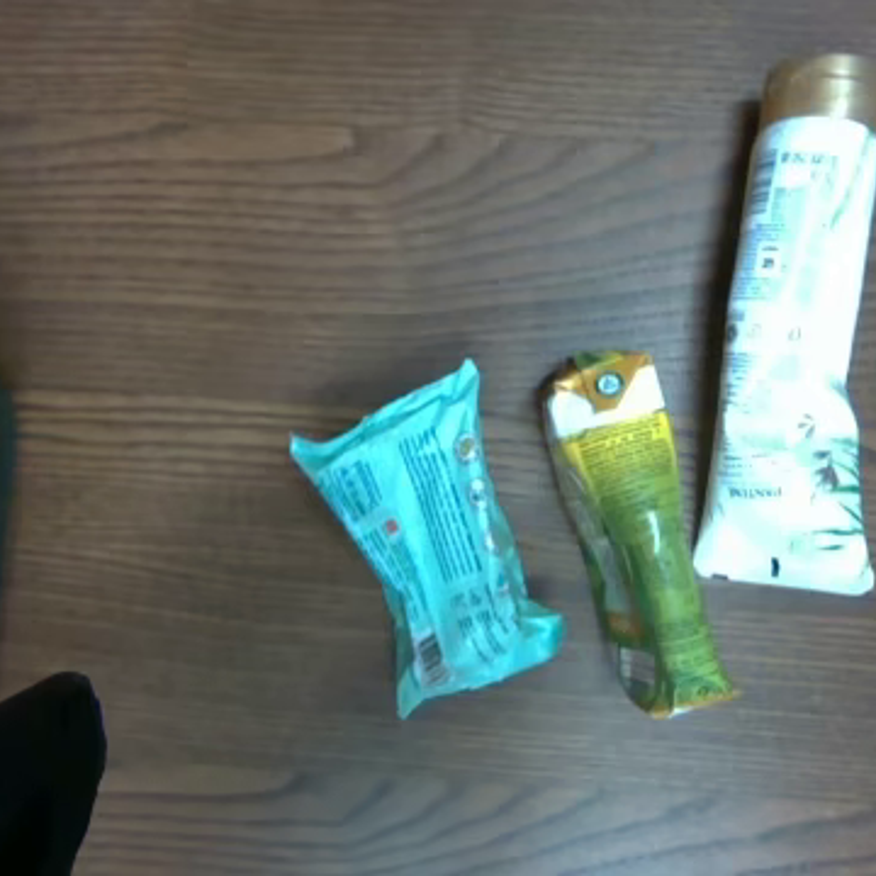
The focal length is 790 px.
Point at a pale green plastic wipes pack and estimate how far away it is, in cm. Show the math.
Location: (397, 475)
Endpoints: (383, 409), (495, 679)
Apparent span = √((495 − 383)² + (679 − 409)²) = 292 px
Real span ≈ 11.9 cm
Distance = focal length × real span ÷ apparent span = 790 × 11.9 ÷ 292 = 32.2 cm
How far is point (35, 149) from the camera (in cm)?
35.2
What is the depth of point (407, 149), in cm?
34.8
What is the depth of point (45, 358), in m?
0.35
